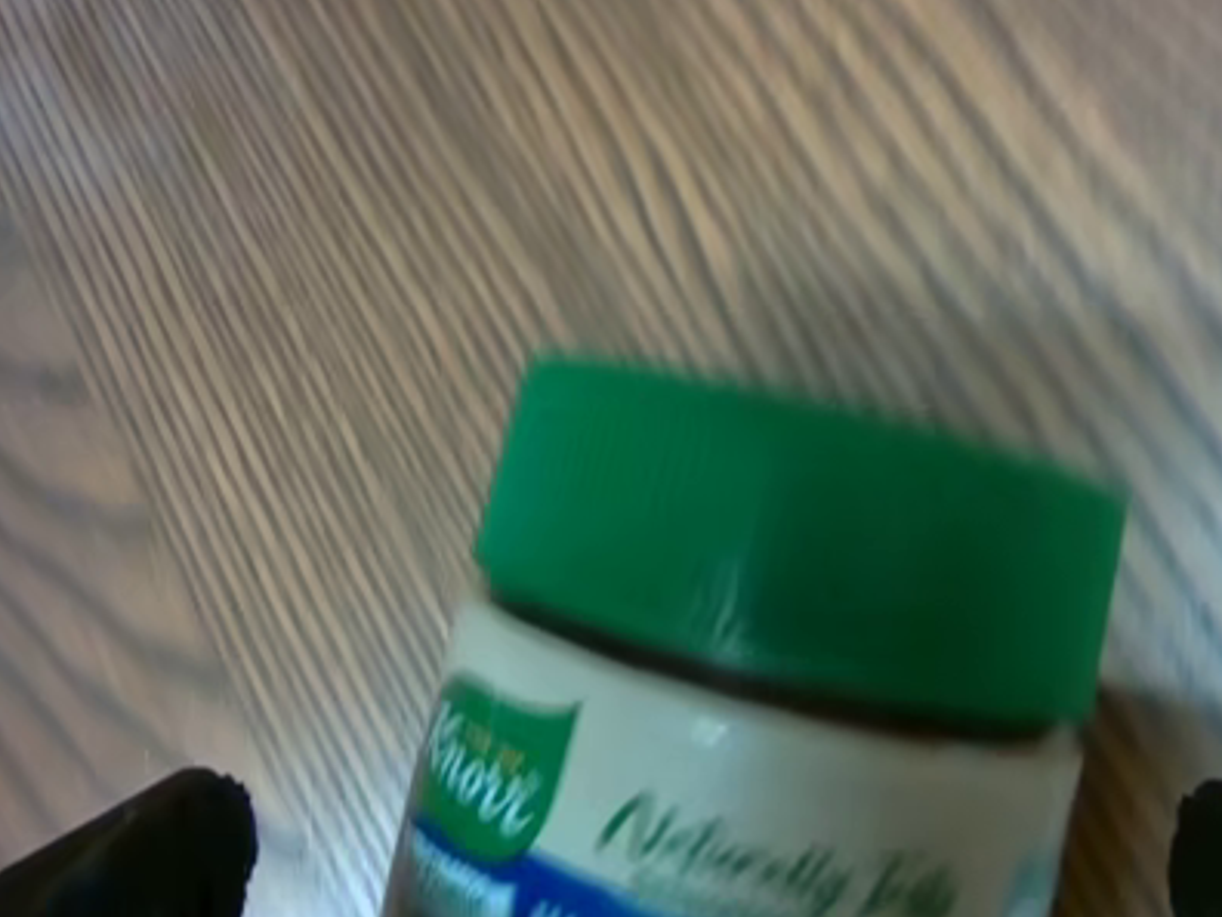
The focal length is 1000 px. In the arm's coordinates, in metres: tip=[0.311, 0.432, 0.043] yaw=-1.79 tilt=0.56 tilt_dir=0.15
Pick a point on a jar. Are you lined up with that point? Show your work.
Jar: at (785, 686)
Spot straight below the gripper: (726, 830)
Gap right in the picture ≈ 0.007 m
Gap up in the picture ≈ 0.015 m
Picture right, in the arm's axes = (cos(yaw), sin(yaw)) = (cos(-1.79), sin(-1.79)) = (-0.217, -0.976)
Picture up, in the arm's axes = (-sin(yaw), cos(yaw)) = (0.976, -0.217)
Move = gap right * picture right + gap up * picture up = 0.007 * (-0.217, -0.976) + 0.015 * (0.976, -0.217) = (0.013, -0.010) m
New position = tip + move = (0.311, 0.432) + (0.013, -0.010) = (0.324, 0.422) m
Length of the move = sqrt(0.013^2 + (-0.010)^2) = 0.016 m
Lined up (within 0.02 m)? 0.016 < 0.02, so yes
